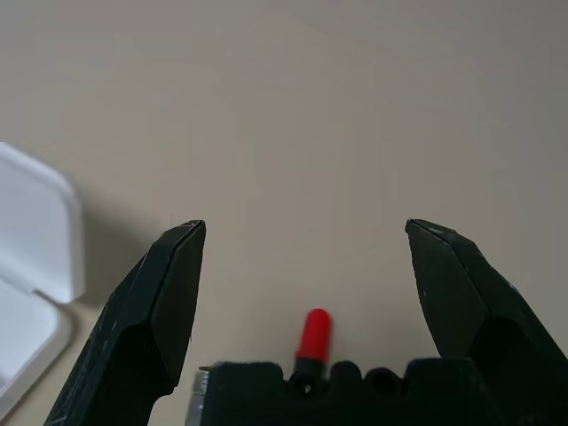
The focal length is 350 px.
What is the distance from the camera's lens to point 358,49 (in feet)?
1.295

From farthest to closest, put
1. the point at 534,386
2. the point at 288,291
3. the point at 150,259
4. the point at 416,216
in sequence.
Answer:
1. the point at 416,216
2. the point at 288,291
3. the point at 150,259
4. the point at 534,386

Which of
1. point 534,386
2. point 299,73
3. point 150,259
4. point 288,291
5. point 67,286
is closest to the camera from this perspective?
point 534,386

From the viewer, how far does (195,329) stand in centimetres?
21.2

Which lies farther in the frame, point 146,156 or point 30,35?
point 30,35

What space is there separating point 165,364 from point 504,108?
398 mm

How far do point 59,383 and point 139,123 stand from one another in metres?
0.207

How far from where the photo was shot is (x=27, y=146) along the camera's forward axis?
28.2 centimetres

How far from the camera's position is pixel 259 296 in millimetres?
226

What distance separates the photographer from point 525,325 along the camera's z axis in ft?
0.235

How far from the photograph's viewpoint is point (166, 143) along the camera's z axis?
11.61 inches

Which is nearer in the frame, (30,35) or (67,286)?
(67,286)

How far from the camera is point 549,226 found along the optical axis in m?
0.272

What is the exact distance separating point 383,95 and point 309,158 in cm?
12.1

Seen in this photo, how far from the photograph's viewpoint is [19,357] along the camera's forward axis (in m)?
0.194

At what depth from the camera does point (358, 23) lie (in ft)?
1.402

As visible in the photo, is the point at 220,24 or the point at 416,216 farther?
the point at 220,24

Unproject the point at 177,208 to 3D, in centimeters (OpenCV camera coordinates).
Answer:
(-7.5, -0.3, 26.1)

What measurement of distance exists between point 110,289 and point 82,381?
0.177 meters

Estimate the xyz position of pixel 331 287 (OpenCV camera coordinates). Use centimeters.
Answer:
(3.5, 4.9, 23.3)

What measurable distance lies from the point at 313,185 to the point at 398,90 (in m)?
0.161

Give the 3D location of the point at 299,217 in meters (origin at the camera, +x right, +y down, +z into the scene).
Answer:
(0.016, 0.004, 0.262)

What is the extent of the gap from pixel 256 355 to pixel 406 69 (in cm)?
33.3
